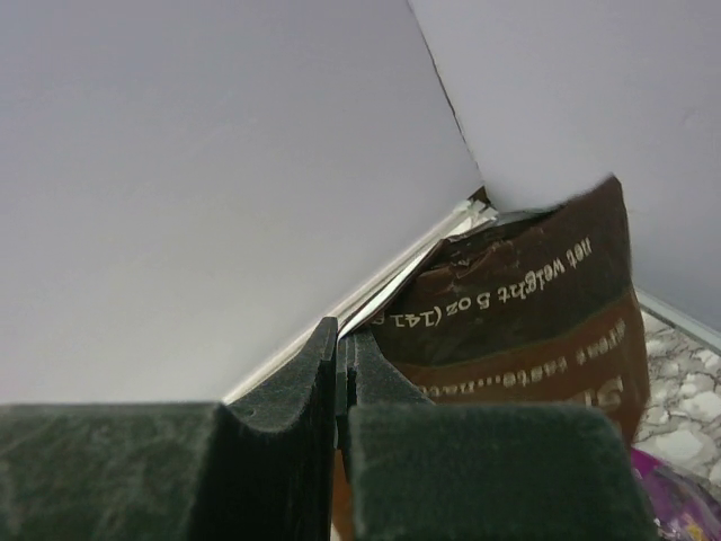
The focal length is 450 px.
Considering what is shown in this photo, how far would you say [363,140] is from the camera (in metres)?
0.563

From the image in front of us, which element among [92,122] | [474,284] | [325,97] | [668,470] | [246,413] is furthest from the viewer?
[325,97]

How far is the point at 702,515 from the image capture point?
1.035 ft

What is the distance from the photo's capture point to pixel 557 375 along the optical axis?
161 millimetres

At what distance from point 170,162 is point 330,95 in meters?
0.195

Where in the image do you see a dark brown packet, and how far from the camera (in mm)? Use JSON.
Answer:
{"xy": [518, 316], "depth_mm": 160}

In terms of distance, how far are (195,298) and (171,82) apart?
0.840 feet

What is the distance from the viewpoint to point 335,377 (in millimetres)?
101

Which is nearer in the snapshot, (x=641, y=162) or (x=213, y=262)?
(x=641, y=162)

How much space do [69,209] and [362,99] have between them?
0.344 metres

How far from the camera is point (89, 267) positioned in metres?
0.488

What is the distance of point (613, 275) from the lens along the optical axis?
0.169m

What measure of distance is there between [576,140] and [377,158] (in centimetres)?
24.4

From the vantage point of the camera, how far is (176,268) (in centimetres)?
53.4

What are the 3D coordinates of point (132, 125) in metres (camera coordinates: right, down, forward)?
(-0.231, -0.147, 0.440)

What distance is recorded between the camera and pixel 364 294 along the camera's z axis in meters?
0.652

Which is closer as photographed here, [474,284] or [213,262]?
[474,284]

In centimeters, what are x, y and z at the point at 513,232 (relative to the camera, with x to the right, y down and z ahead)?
(5.6, -1.5, 16.4)
